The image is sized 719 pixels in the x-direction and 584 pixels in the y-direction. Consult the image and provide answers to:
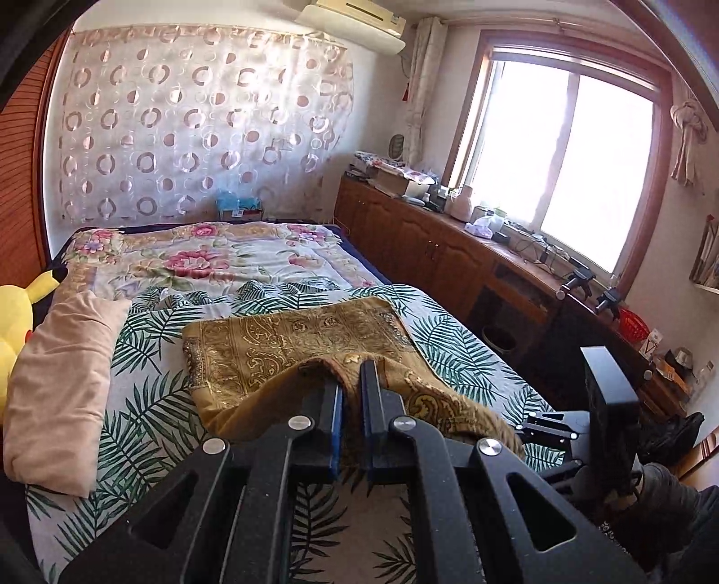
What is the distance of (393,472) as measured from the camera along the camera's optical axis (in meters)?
0.06

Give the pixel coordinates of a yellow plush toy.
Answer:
[18, 315]

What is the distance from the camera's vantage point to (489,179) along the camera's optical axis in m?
1.67

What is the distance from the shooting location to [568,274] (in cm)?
117.3

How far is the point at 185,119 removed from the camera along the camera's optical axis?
1.28 meters

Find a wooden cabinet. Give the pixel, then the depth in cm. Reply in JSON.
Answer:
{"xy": [450, 256], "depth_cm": 147.5}

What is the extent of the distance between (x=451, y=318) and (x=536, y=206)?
4.879ft

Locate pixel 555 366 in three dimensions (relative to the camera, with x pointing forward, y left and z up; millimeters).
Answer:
(889, -827, -262)

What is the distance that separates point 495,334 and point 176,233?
1772 mm

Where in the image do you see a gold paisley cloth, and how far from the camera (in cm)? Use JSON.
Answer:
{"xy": [297, 342], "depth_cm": 32.9}

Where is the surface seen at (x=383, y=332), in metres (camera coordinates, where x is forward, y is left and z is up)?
(0.372, -0.043, -0.041)

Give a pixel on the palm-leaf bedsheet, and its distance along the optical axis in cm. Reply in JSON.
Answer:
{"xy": [148, 395], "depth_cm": 21.6}

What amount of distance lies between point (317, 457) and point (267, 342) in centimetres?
26.9

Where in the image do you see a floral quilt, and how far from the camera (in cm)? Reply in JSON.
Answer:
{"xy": [216, 256], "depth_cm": 102.0}

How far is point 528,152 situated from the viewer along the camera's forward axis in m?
1.37

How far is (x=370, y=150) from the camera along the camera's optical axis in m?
2.13

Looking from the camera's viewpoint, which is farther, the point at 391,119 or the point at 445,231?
the point at 391,119

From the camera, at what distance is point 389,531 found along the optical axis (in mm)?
174

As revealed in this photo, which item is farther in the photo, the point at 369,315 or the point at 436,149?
the point at 436,149

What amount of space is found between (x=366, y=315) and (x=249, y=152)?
1.84 meters

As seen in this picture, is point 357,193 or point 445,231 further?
point 357,193

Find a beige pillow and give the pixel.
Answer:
(59, 387)

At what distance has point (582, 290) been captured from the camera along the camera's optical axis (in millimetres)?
1091
